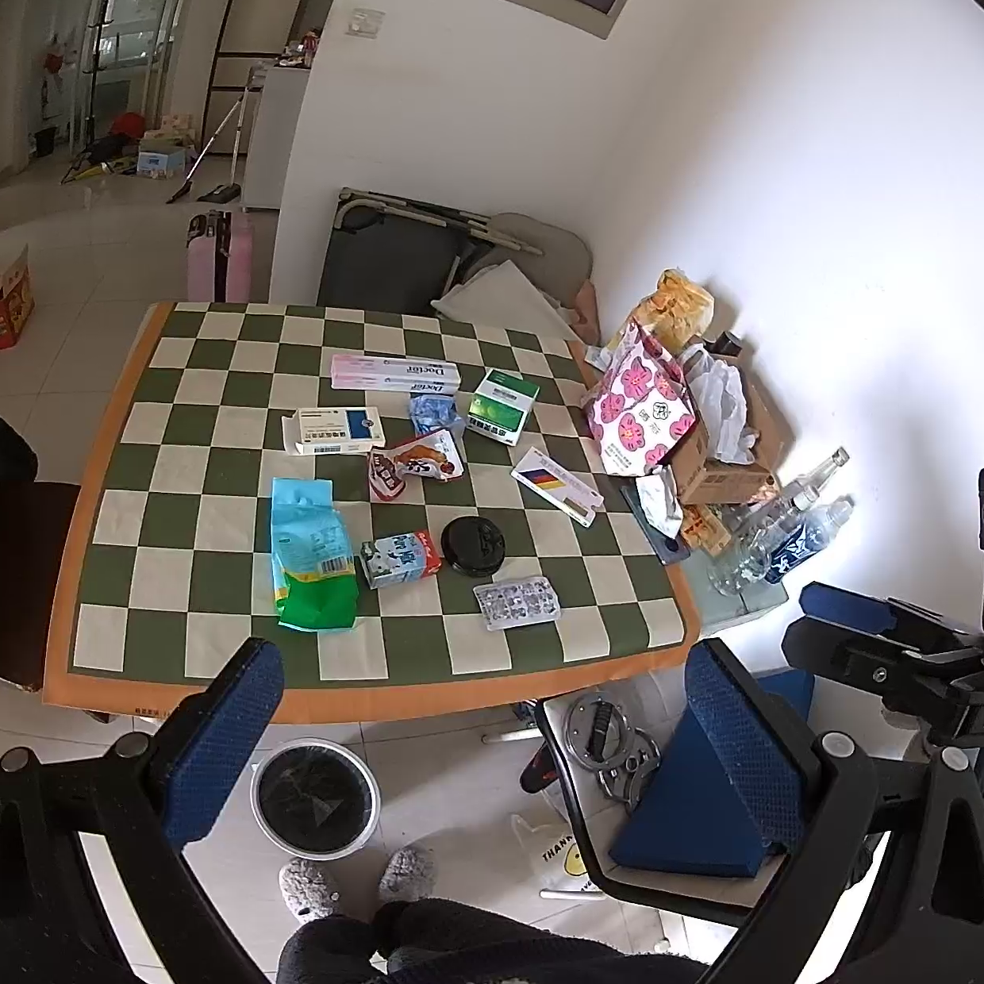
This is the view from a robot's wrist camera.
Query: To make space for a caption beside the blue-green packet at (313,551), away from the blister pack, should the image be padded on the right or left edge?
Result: left
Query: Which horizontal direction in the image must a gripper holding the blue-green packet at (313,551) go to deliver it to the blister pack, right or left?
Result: right
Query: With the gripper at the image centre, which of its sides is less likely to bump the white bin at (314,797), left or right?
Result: right
